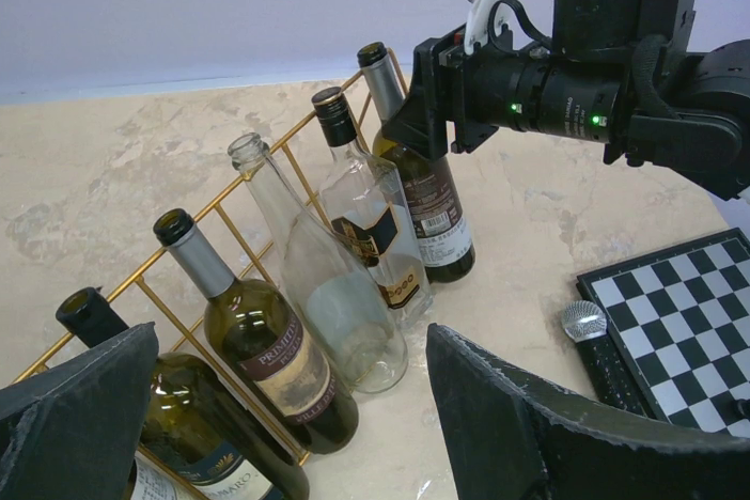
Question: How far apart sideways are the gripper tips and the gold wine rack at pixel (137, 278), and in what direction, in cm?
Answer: left 12.3

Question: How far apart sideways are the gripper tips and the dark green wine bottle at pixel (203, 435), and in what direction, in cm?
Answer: left 7.5

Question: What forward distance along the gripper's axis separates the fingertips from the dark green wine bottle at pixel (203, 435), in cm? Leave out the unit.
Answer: 4.6

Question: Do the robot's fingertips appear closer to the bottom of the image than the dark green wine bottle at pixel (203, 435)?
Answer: no

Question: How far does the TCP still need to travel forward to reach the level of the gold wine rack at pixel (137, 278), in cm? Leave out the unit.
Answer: 13.1

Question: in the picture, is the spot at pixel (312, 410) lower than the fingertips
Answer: yes

